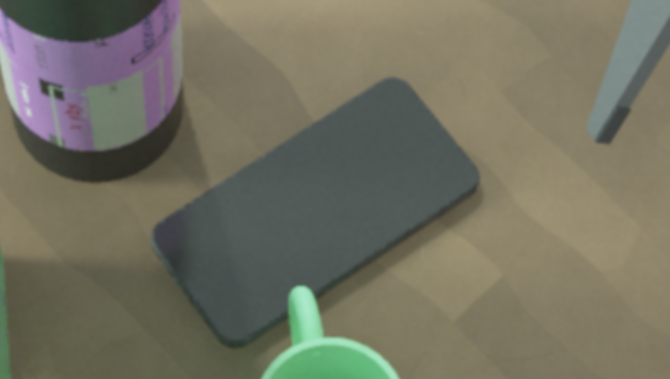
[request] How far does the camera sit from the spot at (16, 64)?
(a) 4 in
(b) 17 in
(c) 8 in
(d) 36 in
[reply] (d) 36 in
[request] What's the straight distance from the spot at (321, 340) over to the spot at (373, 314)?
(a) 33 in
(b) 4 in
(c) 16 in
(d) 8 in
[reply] (b) 4 in
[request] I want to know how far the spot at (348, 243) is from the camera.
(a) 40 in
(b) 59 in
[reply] (a) 40 in
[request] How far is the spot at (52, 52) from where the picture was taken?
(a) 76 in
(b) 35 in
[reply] (b) 35 in
